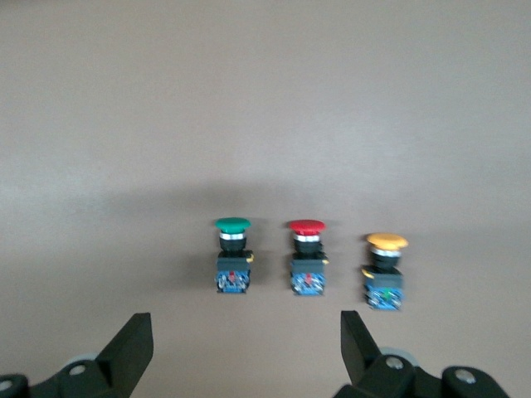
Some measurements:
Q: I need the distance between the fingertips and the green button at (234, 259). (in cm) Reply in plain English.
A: 17.4 cm away.
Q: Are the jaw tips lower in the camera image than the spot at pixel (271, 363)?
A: No.
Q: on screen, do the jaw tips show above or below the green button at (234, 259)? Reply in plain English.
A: In the image, the jaw tips are below the green button at (234, 259).
